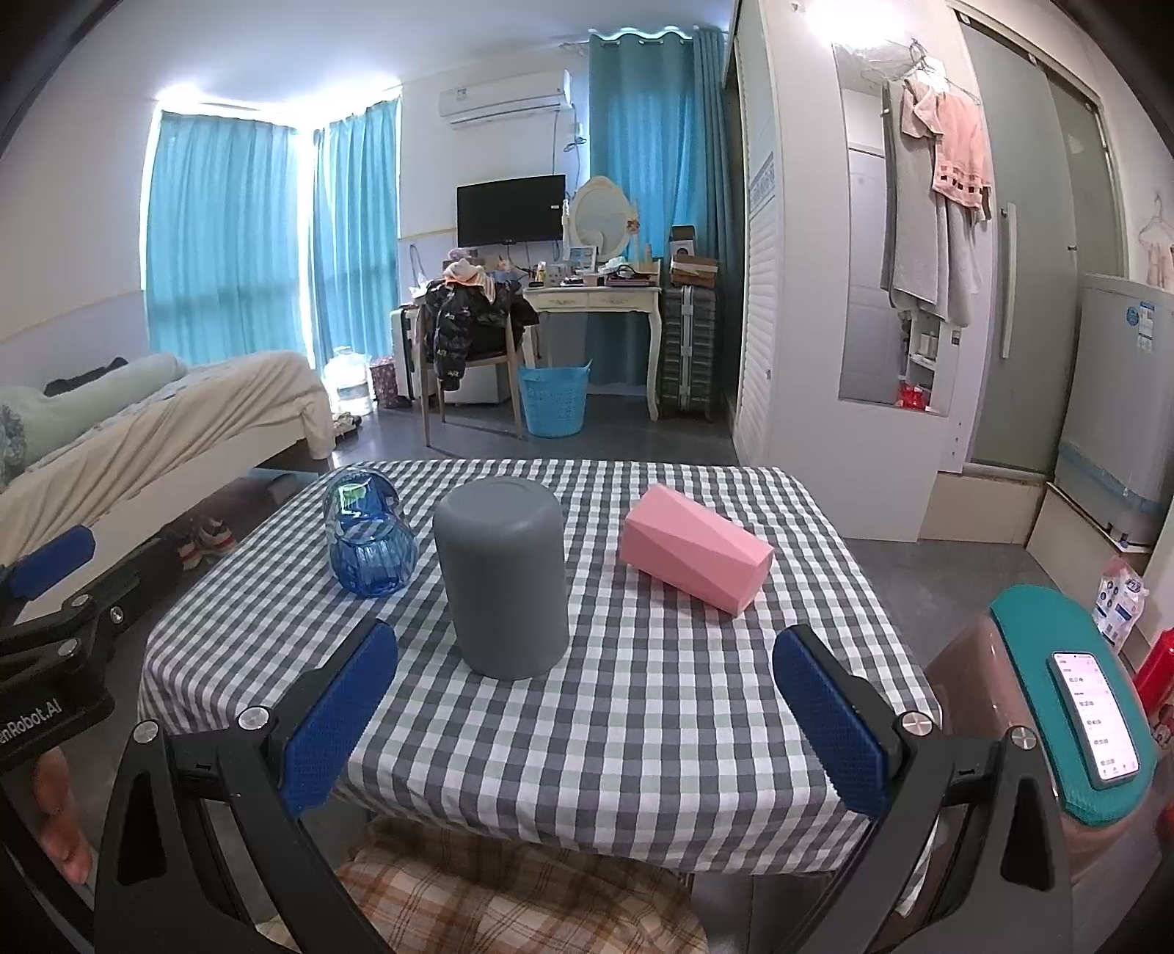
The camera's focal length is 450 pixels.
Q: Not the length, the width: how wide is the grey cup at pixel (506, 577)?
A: around 7 cm
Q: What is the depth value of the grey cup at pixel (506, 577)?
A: around 22 cm
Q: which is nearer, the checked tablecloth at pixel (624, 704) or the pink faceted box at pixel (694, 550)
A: the checked tablecloth
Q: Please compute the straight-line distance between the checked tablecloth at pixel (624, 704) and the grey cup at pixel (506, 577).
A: around 10 cm
